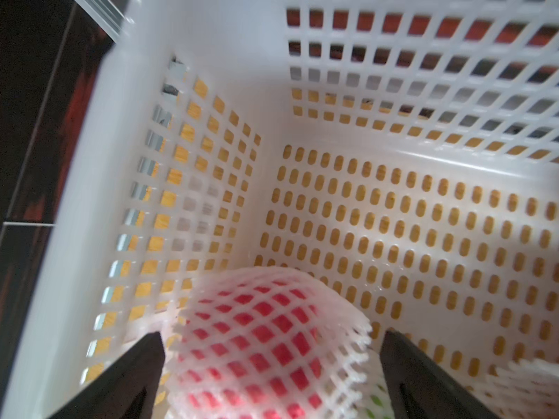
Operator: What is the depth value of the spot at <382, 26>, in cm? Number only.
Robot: 9.0
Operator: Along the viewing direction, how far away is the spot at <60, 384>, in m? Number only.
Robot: 0.085
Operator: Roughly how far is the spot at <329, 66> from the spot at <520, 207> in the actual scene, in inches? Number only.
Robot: 5.5
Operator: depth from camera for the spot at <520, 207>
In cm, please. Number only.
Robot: 14.6
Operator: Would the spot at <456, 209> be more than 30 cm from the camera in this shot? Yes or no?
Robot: no
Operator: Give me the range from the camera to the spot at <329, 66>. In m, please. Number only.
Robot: 0.111
